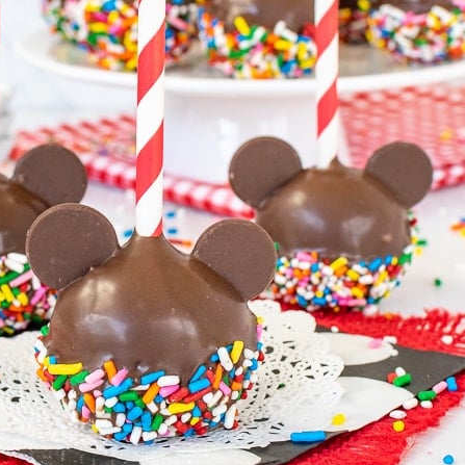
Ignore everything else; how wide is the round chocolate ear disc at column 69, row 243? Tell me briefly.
Approximately 20 mm.
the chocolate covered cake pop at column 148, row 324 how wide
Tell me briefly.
Maybe 54 mm.
